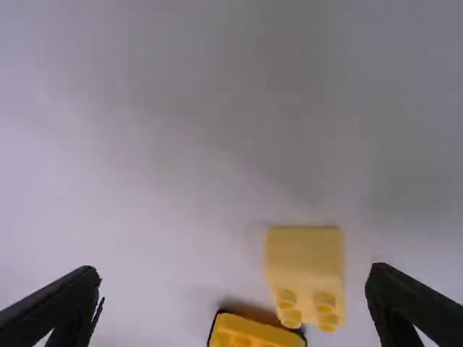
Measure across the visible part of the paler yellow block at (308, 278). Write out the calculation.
Physical span ≈ 3.2 cm
Edges: (267, 280), (343, 278)
Span in pixels = sqrt((343 - 267)^2 + (280 - 278)^2) = 76 px
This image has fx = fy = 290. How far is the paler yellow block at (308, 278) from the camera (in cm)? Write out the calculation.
Distance from the camera = focal length * physical span / span in pixels = 290 * 3.2 / 76 = 12.2 cm
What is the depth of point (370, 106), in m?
0.09
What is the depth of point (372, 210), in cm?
11.3
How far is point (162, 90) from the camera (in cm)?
10.4
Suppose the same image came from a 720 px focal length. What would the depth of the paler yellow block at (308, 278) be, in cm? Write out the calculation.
Distance from the camera = focal length * physical span / span in pixels = 720 * 3.2 / 76 = 30.3 cm
